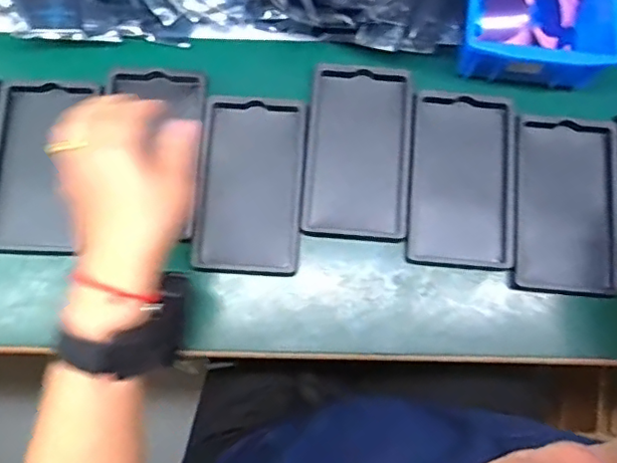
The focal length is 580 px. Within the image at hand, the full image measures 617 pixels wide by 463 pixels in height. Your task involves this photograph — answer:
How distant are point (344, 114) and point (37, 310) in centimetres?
32.8

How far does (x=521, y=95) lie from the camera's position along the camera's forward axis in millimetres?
545

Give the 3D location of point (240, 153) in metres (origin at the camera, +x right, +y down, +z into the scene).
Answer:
(-0.063, -0.072, 0.535)

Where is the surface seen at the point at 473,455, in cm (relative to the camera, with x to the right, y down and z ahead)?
(9.0, 12.2, 31.8)

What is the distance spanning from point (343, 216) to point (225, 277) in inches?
4.70

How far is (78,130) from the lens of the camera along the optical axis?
1.356 ft

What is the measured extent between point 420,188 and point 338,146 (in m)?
0.08

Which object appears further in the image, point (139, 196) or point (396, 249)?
point (396, 249)

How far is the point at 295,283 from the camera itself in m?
0.52

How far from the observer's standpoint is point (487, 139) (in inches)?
21.06

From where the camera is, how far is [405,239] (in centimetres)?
51.4

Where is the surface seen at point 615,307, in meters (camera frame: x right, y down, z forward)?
(0.266, 0.066, 0.504)

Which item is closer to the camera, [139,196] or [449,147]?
[139,196]

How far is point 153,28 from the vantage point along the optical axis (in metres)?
0.56

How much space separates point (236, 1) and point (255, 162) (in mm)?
152

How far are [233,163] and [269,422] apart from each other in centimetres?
26.3

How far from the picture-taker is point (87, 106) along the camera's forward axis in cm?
42.3

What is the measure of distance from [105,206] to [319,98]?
23.2 cm

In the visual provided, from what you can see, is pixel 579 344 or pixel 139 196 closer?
pixel 139 196

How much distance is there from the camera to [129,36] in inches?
21.96

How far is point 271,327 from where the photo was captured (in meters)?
0.52
